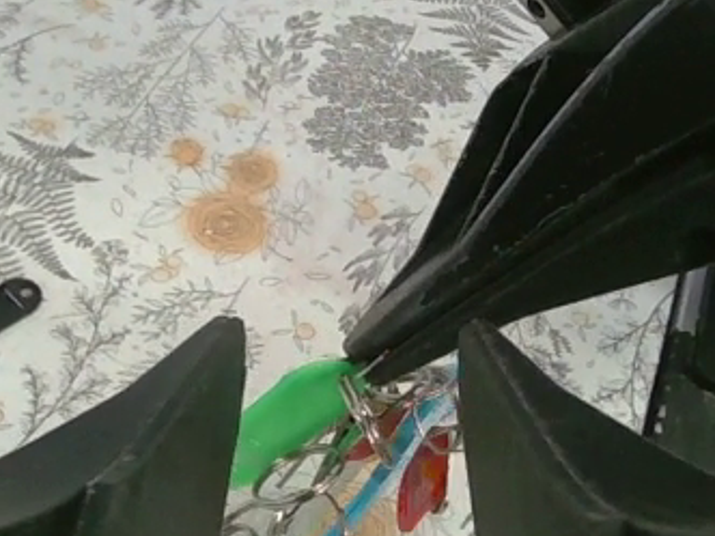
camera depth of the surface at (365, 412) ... 187 mm.
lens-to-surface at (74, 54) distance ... 499 mm.
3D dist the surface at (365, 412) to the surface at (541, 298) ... 49 mm.
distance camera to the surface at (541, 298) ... 162 mm.
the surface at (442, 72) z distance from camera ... 552 mm.
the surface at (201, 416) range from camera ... 115 mm.
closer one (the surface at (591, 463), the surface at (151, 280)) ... The surface at (591, 463).
